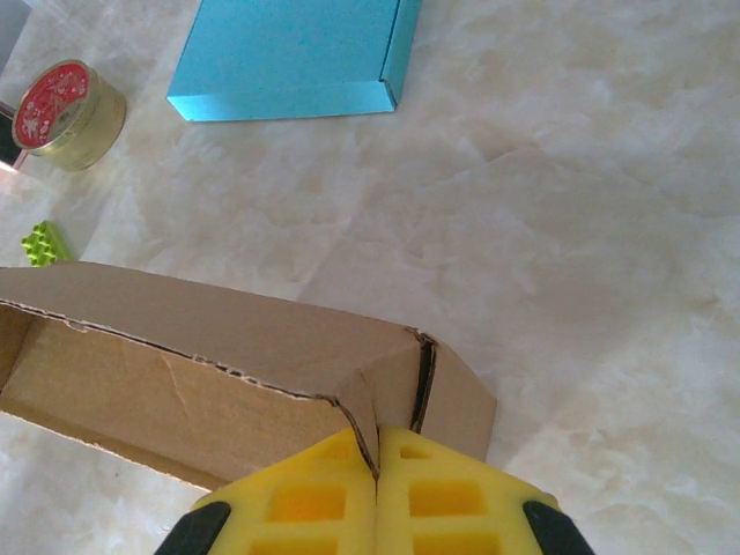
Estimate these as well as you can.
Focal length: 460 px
Which direction, left or right, aligns the end effector with the box at (260, 58)? -> left
How deep is the box at (260, 58) relative to the fingertips, in the gripper's pointing direction, in m? Just the number. -> 0.319
Vertically, in the tool's frame, how far is it from the tool tip's line to the box at (260, 58), in m? Just the number. Positive means down. -> -0.076
